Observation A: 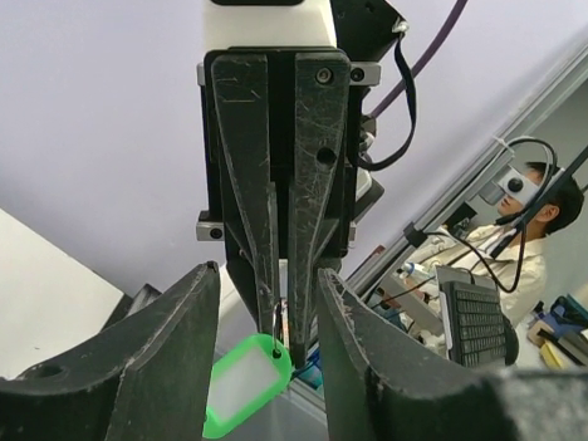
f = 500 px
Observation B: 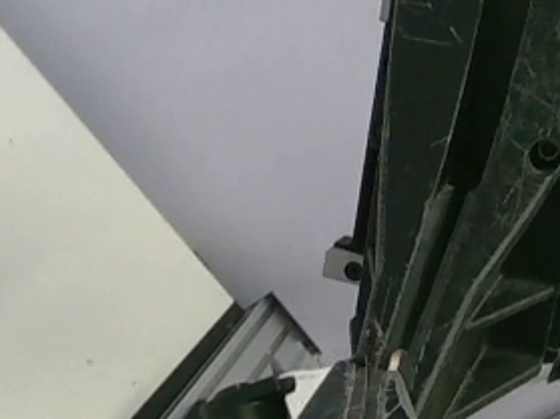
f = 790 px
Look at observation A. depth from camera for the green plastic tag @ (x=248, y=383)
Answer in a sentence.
The green plastic tag @ (x=248, y=383) appears at a camera distance of 168 millimeters.
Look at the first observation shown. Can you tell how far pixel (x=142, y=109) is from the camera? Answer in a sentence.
From where the picture was taken, pixel (x=142, y=109) is about 785 millimeters away.
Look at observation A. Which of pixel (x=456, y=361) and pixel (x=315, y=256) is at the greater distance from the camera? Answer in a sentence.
Of pixel (x=456, y=361) and pixel (x=315, y=256), the one with the larger depth is pixel (x=456, y=361).
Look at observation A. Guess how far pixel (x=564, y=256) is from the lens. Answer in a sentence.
Pixel (x=564, y=256) sits 3426 millimeters from the camera.
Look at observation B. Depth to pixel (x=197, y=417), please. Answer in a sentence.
The estimated depth of pixel (x=197, y=417) from the camera is 691 millimeters.
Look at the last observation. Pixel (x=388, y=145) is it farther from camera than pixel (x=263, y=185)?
nope
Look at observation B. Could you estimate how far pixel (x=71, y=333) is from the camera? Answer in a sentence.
Pixel (x=71, y=333) lies at roughly 673 millimeters from the camera.
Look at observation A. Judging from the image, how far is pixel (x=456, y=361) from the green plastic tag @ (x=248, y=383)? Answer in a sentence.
Measured in 3D, the distance from pixel (x=456, y=361) to the green plastic tag @ (x=248, y=383) is 590 millimeters.
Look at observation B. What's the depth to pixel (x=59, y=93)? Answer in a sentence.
The camera is separated from pixel (x=59, y=93) by 903 millimeters.
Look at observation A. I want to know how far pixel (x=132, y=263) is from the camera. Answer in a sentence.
From the lens, pixel (x=132, y=263) is about 881 millimeters away.
